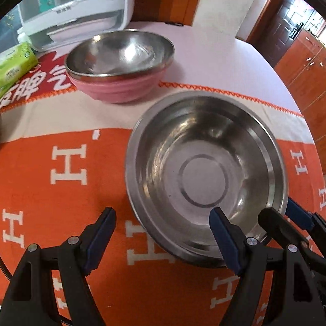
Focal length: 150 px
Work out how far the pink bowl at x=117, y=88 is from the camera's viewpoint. 4.8 inches.
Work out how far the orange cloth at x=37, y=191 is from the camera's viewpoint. 5.0 inches.
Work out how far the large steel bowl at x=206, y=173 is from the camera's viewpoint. 6.3 inches.
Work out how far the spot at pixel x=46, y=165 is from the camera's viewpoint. 5.5 inches.
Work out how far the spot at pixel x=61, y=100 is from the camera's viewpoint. 6.7 inches.
